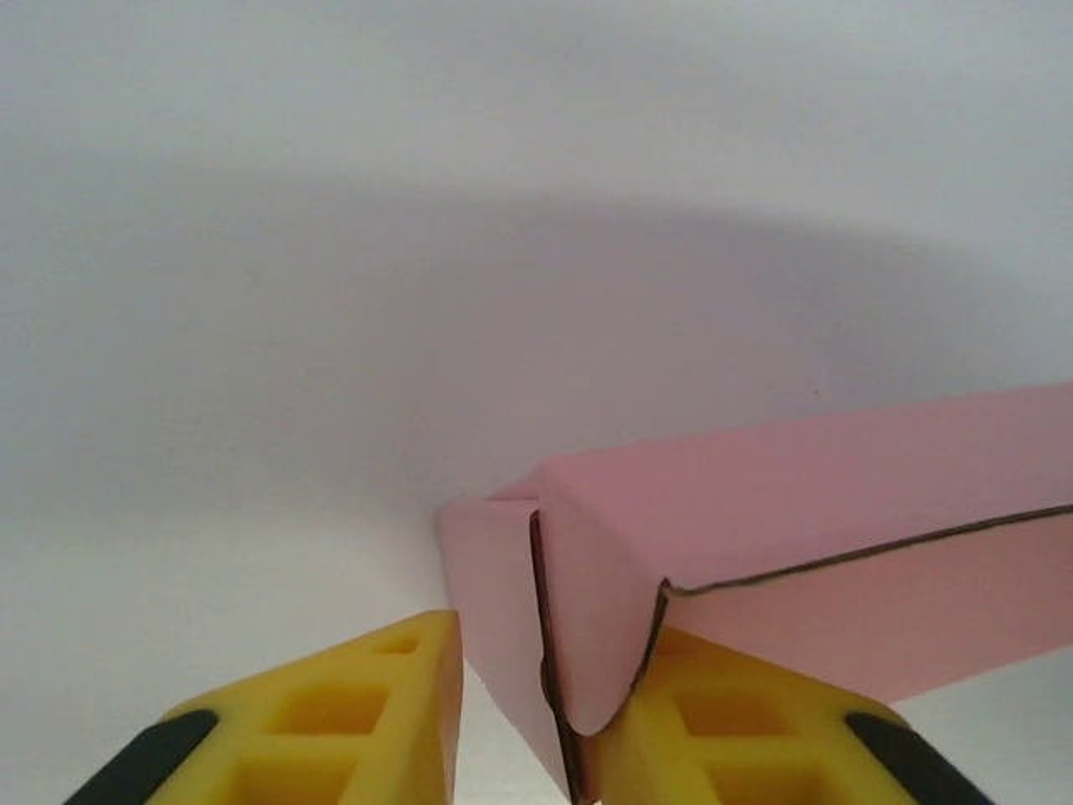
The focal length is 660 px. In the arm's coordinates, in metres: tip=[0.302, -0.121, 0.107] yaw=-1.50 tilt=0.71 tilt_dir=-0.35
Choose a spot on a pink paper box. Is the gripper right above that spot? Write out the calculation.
Pink paper box: pixel (805, 537)
Where the gripper would land: (543, 646)
Offset right in the image ≈ 0.020 m
Offset up in the image ≈ 0.016 m
Image right, in the arm's axes = (cos(yaw), sin(yaw)) = (cos(-1.50), sin(-1.50)) = (0.071, -0.997)
Image up, in the arm's axes = (-sin(yaw), cos(yaw)) = (0.997, 0.071)
Move = offset right × image right + offset up × image up = 0.020 × (0.071, -0.997) + 0.016 × (0.997, 0.071) = (0.017, -0.019) m
Goal = tip + move = (0.302, -0.121) + (0.017, -0.019) = (0.319, -0.140) m
Length of the move = √(0.017² + (-0.019)²) = 0.025 m
Lined up (within 0.02 m)? 0.025 ≥ 0.02, so no
